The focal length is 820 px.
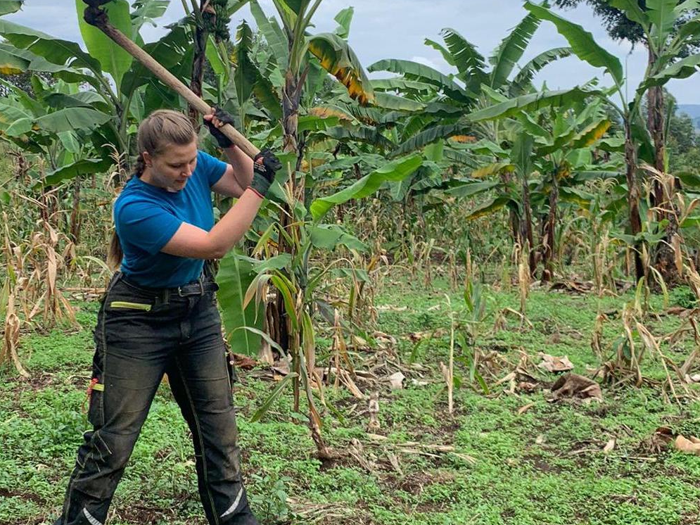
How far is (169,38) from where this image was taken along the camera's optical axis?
696 centimetres

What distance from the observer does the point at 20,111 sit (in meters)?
10.1

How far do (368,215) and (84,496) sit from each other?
30.0 ft

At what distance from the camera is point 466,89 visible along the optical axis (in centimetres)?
1137

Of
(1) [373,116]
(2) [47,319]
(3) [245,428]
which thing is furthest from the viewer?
(1) [373,116]

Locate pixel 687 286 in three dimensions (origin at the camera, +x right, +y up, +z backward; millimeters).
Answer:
(4124, -288, -9963)

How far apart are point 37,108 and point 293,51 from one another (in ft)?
15.8

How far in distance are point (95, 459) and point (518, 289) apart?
764cm

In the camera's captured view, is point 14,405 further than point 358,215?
No

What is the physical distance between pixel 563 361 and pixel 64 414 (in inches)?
154

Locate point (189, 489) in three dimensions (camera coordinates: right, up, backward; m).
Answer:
(-0.80, -1.14, -4.08)

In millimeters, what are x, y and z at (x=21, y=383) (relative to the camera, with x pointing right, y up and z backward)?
(-2329, -856, -5793)

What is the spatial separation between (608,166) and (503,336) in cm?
581

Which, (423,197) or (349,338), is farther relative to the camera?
(423,197)

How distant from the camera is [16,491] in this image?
405 cm

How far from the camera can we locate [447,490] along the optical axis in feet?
13.9

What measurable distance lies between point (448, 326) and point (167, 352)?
456 cm

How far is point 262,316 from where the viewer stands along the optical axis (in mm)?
5966

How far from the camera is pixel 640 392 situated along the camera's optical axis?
588 centimetres

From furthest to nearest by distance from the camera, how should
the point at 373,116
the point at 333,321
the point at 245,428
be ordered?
the point at 373,116, the point at 333,321, the point at 245,428

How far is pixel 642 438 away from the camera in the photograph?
4971mm

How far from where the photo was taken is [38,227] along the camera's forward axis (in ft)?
31.1

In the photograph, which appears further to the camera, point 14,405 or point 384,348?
point 384,348
